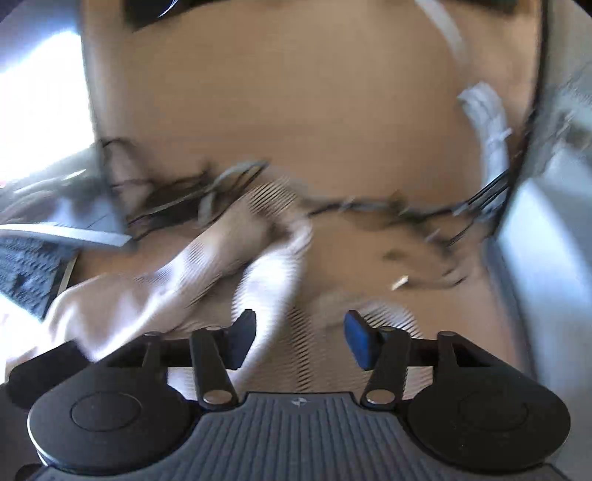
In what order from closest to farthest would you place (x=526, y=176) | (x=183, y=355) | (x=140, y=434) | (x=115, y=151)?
(x=140, y=434) < (x=183, y=355) < (x=526, y=176) < (x=115, y=151)

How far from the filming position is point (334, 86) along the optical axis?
28.1cm

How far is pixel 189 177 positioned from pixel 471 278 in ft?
1.346

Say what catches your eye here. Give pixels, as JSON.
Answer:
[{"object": "keyboard", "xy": [26, 266]}, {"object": "striped garment", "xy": [178, 281]}]

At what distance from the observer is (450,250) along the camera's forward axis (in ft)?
0.987

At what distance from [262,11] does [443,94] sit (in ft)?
0.771

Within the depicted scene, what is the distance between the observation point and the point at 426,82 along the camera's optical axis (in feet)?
0.847

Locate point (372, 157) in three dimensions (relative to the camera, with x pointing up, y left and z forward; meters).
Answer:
(0.113, -0.092, 0.338)

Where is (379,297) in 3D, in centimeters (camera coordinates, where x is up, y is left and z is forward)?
(-5.5, -7.8, 26.4)

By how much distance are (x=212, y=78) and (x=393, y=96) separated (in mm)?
224

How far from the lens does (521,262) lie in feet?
0.724

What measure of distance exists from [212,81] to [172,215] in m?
0.200

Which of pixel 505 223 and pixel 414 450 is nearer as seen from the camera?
pixel 414 450

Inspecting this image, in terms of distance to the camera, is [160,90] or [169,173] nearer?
[160,90]

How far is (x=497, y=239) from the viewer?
274mm

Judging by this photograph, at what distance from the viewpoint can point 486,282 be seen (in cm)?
26.1

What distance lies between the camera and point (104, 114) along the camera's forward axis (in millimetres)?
310

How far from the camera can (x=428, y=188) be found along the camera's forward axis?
0.352 m
